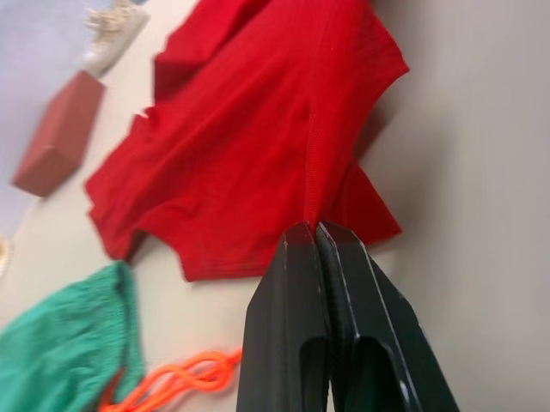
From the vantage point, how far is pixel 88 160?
1.604 feet

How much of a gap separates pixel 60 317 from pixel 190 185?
0.14 meters

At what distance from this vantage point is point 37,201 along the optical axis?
58.7cm

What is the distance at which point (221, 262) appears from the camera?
0.642 feet

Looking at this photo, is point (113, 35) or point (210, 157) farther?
point (113, 35)

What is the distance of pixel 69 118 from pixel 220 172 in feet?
1.43

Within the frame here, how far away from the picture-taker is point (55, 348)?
9.66 inches

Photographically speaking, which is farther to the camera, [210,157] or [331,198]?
[210,157]

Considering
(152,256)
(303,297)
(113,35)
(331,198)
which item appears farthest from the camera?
(113,35)

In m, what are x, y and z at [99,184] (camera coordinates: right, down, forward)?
(-0.188, -0.023, 0.360)

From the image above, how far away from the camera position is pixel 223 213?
0.21 m

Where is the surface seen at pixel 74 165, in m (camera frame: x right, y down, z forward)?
(-0.300, -0.061, 0.503)

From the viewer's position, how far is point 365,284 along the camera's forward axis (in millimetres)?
65

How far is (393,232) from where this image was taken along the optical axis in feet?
0.47

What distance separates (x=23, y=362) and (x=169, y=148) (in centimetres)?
19.0

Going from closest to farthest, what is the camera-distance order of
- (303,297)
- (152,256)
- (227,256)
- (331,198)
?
(303,297), (331,198), (227,256), (152,256)

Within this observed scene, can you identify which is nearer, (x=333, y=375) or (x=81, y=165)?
(x=333, y=375)

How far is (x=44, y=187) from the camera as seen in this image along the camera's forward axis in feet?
1.72

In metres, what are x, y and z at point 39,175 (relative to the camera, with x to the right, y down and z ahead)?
(-0.355, -0.046, 0.507)

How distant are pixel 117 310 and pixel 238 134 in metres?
0.15

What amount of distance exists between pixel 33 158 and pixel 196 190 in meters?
0.42

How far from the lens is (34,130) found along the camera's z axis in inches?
23.67

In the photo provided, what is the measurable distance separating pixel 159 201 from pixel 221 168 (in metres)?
0.06
